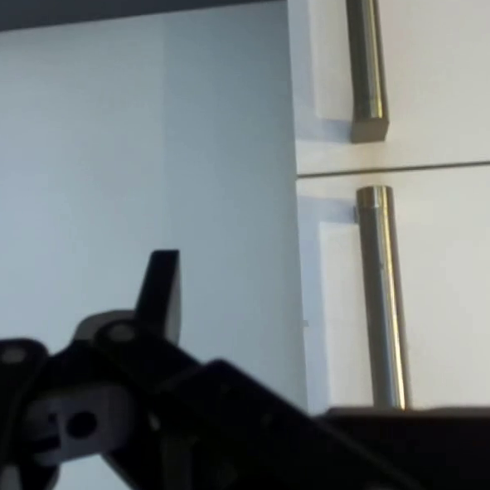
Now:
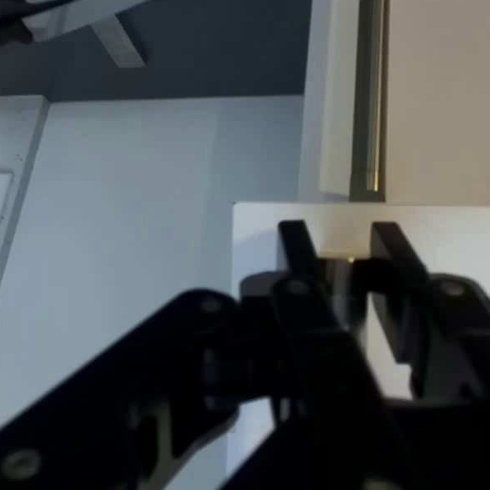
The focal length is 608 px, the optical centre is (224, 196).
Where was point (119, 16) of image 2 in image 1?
out of view
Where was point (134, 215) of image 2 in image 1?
[91, 146]
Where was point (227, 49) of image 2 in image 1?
out of view
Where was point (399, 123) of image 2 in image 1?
[383, 45]
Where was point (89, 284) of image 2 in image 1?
[57, 221]
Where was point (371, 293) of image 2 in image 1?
moved
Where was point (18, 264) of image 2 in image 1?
out of view
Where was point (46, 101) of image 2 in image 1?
out of view
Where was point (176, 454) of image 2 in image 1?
on the gripper
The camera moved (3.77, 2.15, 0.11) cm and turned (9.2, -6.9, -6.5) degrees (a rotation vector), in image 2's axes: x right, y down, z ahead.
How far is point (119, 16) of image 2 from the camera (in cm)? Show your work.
Match in image 1: out of view, so can't triangulate
Depth by eye ≈ 60.3 cm
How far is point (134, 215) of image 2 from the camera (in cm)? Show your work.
Match in image 1: (91, 146)
Lens distortion: small
Corrected for the turn = (91, 146) rotated by (-9.2, 6.9, 6.5) degrees = (167, 233)
Shift in x = 167 - 134 = 33 px
Pixels from centre = 167 - 224 = -57 px
Depth = (focal length · move right - pixels from centre · move ahead) / shift = (608 · 3.77 - (-57) · 0.11) / 33 = (2292.16 - (-6.27)) / 33 = 2298.43 / 33 = 69.6 cm
